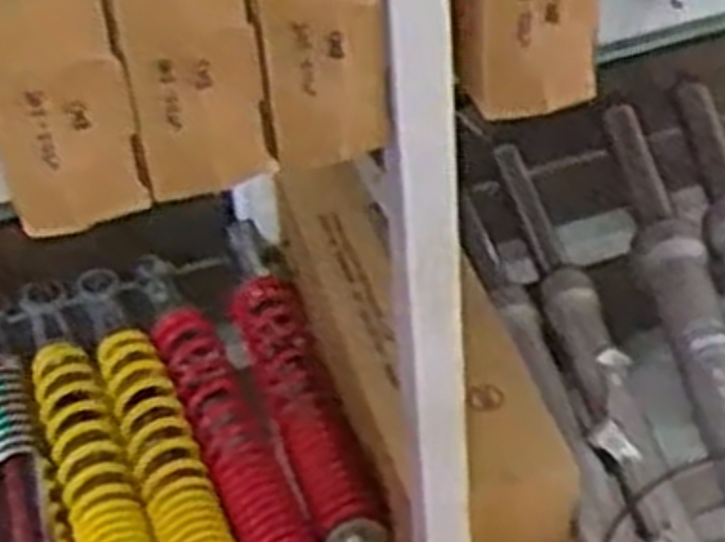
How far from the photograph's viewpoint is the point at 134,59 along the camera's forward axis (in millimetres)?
543

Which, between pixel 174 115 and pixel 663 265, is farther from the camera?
pixel 663 265

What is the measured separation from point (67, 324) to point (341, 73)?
0.539 meters

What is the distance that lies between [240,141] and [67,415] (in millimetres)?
432

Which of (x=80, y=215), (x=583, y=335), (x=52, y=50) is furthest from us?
(x=583, y=335)

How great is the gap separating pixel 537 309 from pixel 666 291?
0.089m

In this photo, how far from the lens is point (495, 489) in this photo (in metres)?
0.807

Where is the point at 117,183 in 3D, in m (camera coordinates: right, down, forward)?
(-0.098, -0.035, 0.579)

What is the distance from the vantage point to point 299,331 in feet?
3.316

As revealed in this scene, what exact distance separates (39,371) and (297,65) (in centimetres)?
46.3

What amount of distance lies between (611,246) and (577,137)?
10.4 centimetres

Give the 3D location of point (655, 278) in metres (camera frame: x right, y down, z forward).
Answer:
(0.201, 0.005, 0.989)

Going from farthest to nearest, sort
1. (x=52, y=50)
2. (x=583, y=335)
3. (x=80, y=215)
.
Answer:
(x=583, y=335) > (x=80, y=215) > (x=52, y=50)

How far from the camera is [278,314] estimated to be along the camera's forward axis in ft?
3.322

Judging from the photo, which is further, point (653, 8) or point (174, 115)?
point (653, 8)

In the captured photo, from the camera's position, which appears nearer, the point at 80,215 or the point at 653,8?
the point at 80,215

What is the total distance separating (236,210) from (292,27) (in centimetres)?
51.5

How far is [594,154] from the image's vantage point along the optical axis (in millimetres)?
1148

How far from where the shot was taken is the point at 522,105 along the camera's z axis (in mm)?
613

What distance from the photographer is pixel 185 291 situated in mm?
1086

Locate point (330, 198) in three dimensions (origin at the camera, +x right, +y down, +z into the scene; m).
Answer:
(-0.023, -0.051, 1.019)

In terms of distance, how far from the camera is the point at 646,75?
112.7 cm

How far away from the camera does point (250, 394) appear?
0.943 meters
